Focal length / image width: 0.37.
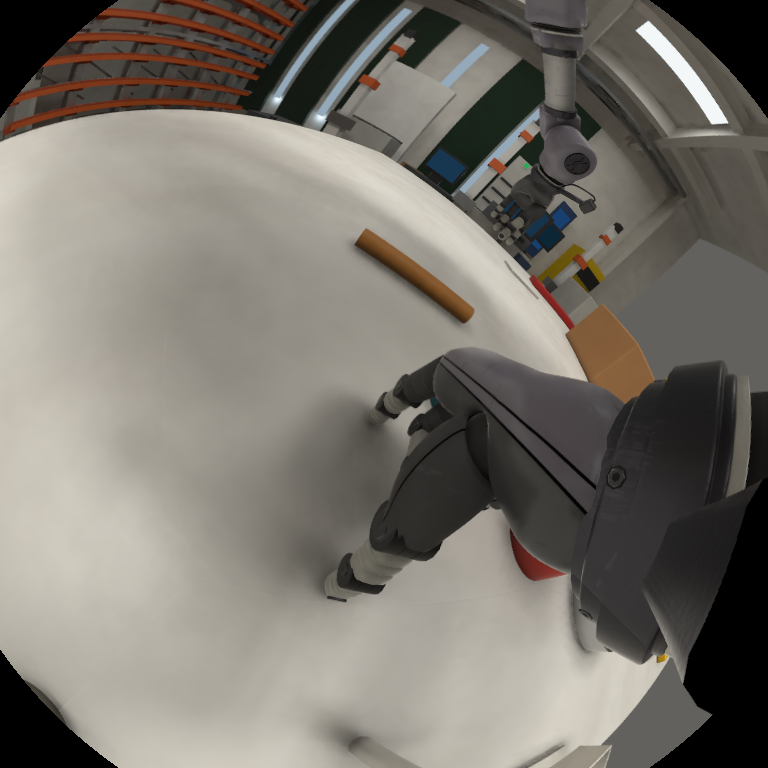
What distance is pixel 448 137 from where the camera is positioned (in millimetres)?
3310

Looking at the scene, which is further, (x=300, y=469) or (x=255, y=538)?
(x=300, y=469)

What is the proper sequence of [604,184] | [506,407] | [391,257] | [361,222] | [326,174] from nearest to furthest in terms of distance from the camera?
[506,407]
[391,257]
[361,222]
[326,174]
[604,184]

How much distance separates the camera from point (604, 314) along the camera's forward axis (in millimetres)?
1193

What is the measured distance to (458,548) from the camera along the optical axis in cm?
18.1

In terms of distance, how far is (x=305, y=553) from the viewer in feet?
0.409

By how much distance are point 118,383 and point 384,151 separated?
13.425 ft

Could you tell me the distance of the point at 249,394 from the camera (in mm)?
158

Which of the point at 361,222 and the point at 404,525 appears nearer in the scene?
the point at 404,525

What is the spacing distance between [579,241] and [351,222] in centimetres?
548.3

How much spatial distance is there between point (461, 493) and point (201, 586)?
122 mm

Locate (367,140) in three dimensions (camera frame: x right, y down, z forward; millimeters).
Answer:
(-213, -3150, 2678)

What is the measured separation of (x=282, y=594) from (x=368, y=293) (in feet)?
0.946

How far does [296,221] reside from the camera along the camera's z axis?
31.2 centimetres

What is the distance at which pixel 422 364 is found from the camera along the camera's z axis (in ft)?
0.939

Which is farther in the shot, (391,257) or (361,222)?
(361,222)

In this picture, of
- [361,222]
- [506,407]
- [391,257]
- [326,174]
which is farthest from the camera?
[326,174]

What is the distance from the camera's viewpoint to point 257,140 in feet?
1.540

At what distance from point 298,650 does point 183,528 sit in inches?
3.22

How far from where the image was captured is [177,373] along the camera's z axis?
134 mm

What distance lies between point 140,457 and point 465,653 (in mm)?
236

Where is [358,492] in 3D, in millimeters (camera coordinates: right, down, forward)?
(-16, 67, 165)

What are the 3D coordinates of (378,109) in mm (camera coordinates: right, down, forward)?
(-84, -4199, 2843)
